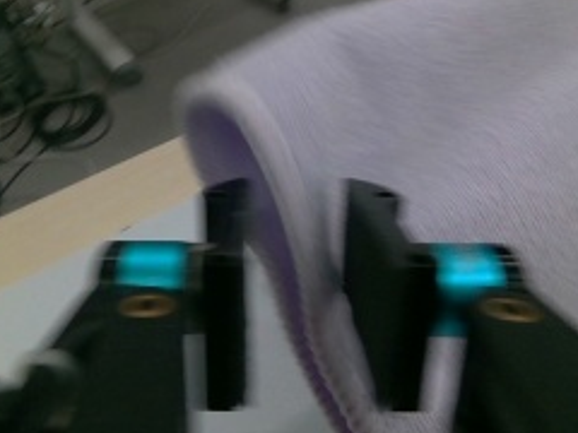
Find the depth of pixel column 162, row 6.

1.747 m

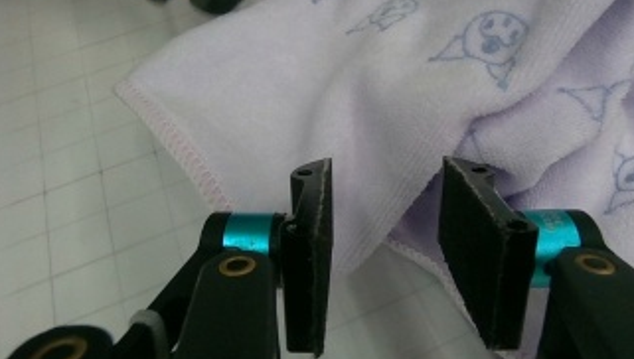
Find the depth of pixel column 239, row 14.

0.158 m

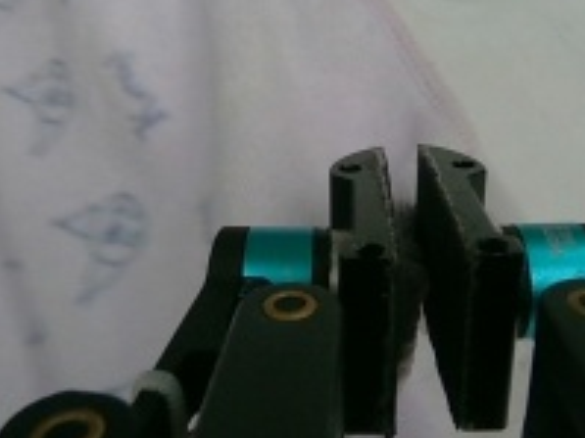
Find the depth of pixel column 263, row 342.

0.066 m

